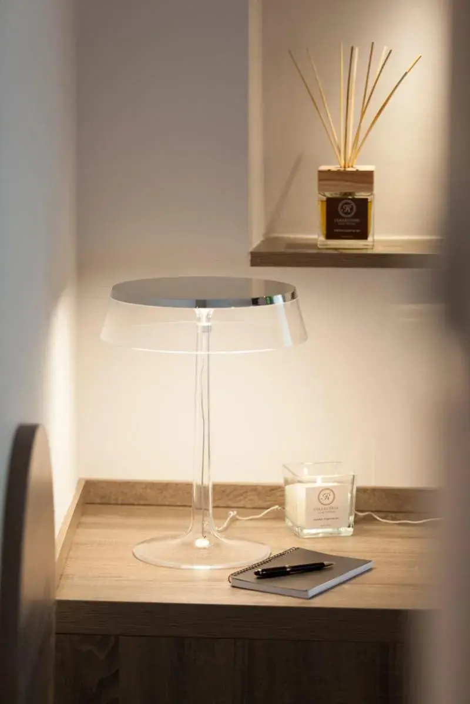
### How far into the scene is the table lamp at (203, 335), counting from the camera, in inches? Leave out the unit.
75.6

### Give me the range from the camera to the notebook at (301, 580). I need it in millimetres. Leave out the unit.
1874

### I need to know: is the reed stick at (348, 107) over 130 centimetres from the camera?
yes

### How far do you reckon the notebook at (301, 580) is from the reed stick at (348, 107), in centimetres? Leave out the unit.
72.0

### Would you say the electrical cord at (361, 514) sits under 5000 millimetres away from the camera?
yes

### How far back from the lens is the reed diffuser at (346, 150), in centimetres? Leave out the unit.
213.6

